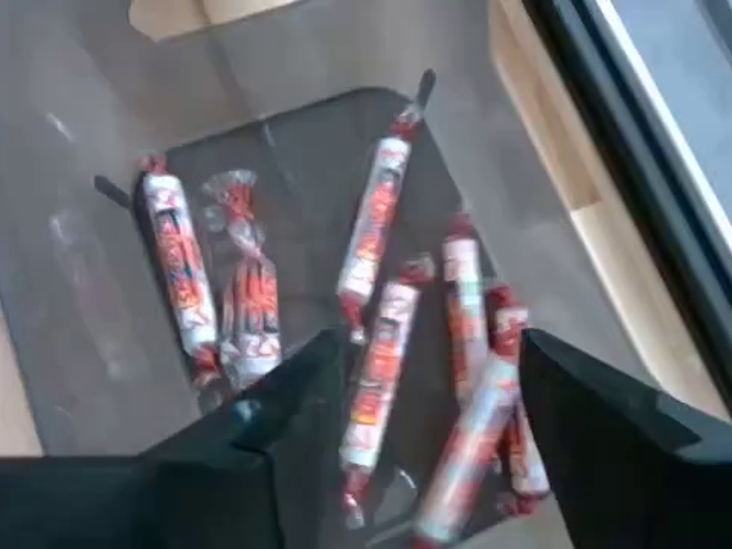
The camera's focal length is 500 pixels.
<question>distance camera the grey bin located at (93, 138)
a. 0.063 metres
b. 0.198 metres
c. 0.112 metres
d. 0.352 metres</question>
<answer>b</answer>
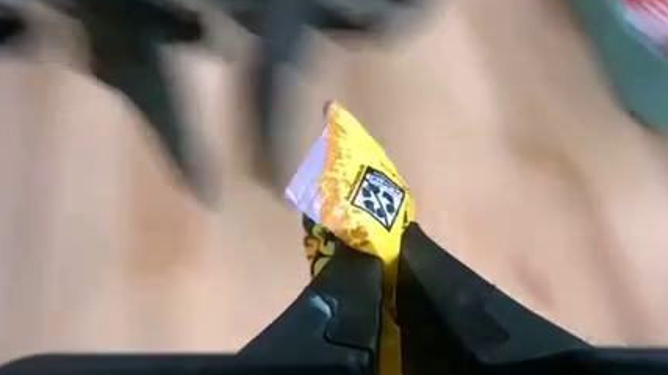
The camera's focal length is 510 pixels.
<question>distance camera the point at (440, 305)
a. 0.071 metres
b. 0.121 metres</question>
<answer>a</answer>
